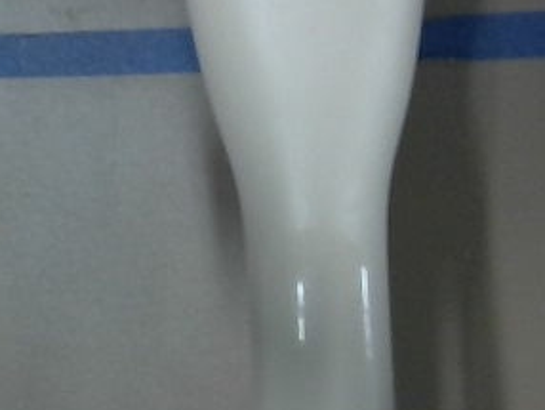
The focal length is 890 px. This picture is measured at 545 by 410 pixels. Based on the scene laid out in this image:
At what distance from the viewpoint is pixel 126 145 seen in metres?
0.198

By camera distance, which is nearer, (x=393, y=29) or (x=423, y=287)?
(x=393, y=29)

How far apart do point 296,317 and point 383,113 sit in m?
0.034

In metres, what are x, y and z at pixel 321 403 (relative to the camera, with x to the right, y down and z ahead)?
(0.008, 0.031, 0.142)

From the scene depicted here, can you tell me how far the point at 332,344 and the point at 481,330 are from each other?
86mm

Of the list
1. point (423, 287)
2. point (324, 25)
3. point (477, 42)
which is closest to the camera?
point (324, 25)

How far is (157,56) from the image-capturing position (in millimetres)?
190

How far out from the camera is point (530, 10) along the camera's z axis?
18.7 centimetres

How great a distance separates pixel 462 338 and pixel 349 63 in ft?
0.350

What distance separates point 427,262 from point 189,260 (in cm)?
5.6

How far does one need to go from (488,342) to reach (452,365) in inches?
0.41

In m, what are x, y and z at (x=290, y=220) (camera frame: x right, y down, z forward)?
(0.003, 0.002, 0.136)

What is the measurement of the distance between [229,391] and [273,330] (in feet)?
0.283

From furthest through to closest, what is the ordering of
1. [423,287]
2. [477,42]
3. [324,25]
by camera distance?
[423,287] → [477,42] → [324,25]

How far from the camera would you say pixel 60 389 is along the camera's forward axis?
0.731 feet

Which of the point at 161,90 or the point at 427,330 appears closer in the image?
the point at 161,90

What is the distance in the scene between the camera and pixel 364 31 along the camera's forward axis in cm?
12.9

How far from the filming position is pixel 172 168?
20.0 centimetres

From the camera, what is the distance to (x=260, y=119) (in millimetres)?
133

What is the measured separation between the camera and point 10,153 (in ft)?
0.653

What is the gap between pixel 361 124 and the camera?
134mm

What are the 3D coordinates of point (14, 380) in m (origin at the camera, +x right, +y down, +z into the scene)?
(-0.065, 0.044, 0.222)

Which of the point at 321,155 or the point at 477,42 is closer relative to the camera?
the point at 321,155
